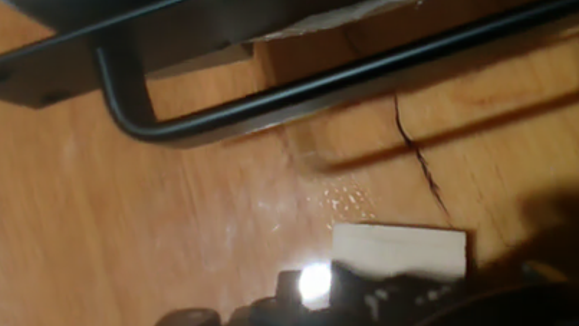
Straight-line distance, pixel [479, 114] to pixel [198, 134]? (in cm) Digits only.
18.0
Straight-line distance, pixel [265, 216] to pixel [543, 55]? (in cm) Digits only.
14.9
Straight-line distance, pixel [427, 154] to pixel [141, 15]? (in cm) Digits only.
18.3
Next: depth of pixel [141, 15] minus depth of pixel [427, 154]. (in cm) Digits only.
-15.2
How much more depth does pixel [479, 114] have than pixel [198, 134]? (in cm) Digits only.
14.2
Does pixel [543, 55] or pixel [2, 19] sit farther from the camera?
pixel [2, 19]
